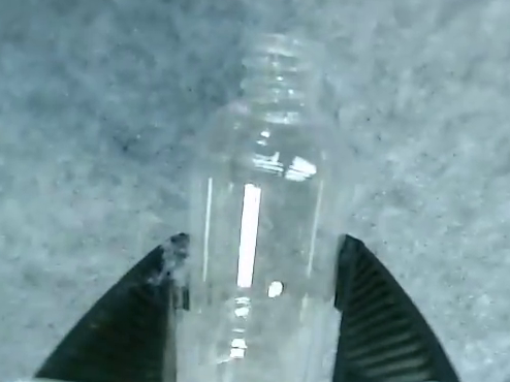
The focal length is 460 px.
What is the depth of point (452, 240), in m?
0.143
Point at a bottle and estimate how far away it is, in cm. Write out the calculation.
Position in the image: (257, 331)
Edge pixels: (190, 221), (339, 225)
Apparent span = √((339 − 190)² + (225 − 221)²) = 149 px
True span ≈ 4.2 cm
Depth = focal length × true span / apparent span = 460 × 4.2 / 149 = 13.0 cm
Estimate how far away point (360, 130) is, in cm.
12.9
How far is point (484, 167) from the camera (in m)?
0.135
